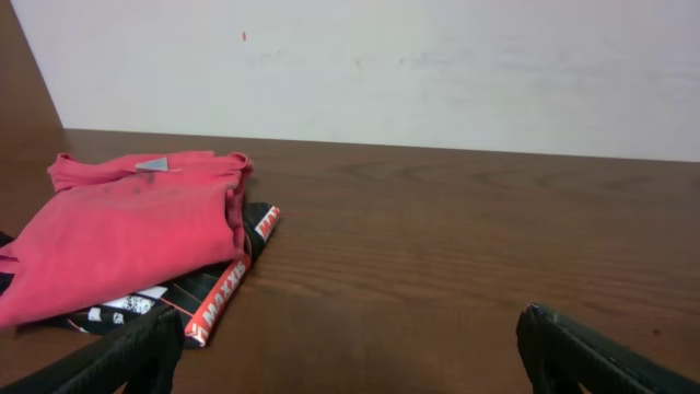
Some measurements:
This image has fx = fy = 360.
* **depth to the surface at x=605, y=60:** 21 in
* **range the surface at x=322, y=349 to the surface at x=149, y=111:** 22 in
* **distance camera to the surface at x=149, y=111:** 24 in
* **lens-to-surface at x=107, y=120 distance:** 25 in
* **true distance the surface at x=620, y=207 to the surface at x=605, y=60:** 9 in
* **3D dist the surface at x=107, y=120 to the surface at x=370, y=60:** 19 in
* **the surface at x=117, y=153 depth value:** 22 in
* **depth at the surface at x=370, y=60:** 22 in
